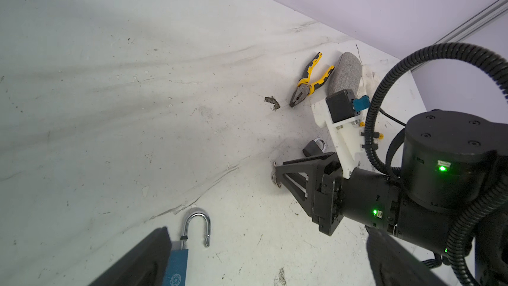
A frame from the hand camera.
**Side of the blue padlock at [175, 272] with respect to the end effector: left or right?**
Left

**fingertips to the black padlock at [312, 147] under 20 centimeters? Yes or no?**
No

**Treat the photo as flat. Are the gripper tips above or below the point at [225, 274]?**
Above

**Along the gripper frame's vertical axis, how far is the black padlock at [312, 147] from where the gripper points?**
10.1 centimeters down

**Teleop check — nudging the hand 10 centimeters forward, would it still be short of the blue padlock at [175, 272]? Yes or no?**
No

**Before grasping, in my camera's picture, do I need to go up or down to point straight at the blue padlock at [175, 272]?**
Down

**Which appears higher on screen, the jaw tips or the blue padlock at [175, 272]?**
The jaw tips

